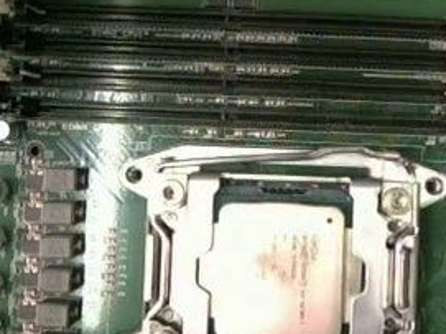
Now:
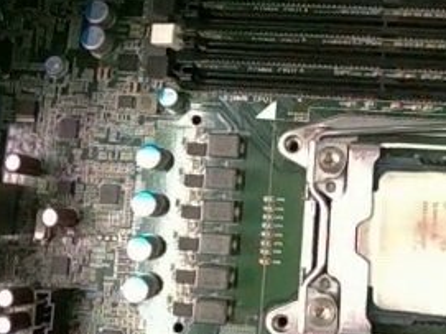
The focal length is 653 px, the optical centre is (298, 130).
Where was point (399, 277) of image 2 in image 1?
[240, 307]
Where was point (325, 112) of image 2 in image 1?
[166, 141]
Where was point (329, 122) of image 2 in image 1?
[171, 152]
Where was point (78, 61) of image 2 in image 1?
out of view
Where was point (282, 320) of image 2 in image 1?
out of view
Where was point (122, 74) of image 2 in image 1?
out of view
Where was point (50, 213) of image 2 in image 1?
out of view
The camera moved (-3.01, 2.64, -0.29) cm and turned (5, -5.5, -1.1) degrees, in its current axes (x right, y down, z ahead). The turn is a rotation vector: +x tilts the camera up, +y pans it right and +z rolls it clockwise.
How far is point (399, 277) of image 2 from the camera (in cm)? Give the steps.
Same point in image 1: (240, 307)
Lens distortion: small
With the camera's turn undone = (240, 307) rotated by (-5, 5.5, 1.1) degrees = (298, 368)
Shift in x = 298 - 399 = -101 px
Pixels from centre = 298 - 298 = 0 px
Depth = (focal length * move right - pixels from centre * move ahead) / shift = (653 * (-3.01) - 0 * (-0.29)) / (-101) = (-1965.53 - 0) / (-101) = -1965.53 / (-101) = 19.5 cm
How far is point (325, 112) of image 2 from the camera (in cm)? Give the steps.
Same point in image 1: (166, 141)
Lens distortion: small
With the camera's turn undone = (166, 141) rotated by (-5, 5.5, 1.1) degrees = (229, 196)
Shift in x = 229 - 325 = -96 px
Pixels from centre = 229 - 298 = -69 px
Depth = (focal length * move right - pixels from centre * move ahead) / shift = (653 * (-3.01) - (-69) * (-0.29)) / (-96) = (-1965.53 - 20.01) / (-96) = -1985.54 / (-96) = 20.7 cm
